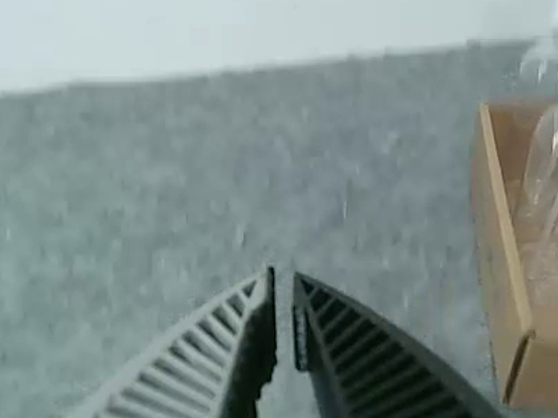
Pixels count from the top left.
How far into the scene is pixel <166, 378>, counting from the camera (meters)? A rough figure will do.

0.10

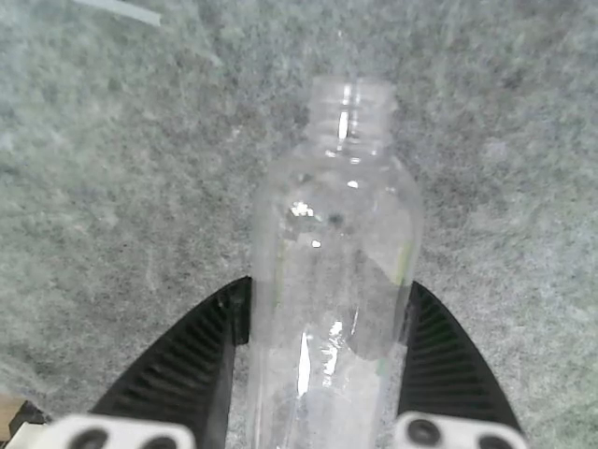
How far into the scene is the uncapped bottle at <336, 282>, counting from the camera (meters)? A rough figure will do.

0.14

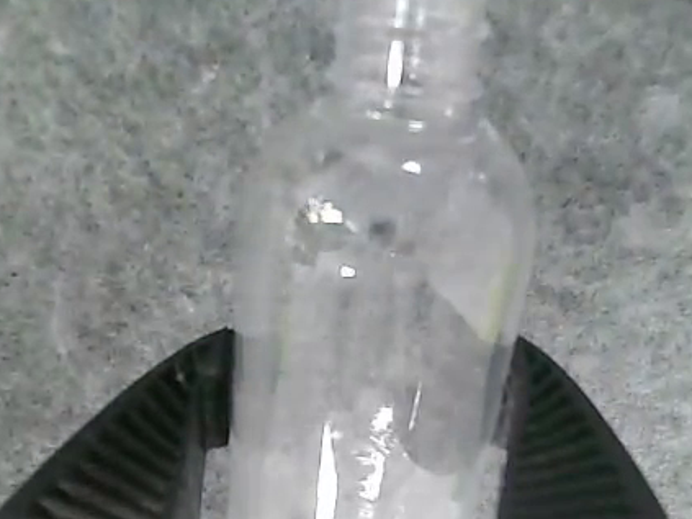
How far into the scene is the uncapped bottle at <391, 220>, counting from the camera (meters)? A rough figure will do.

0.13

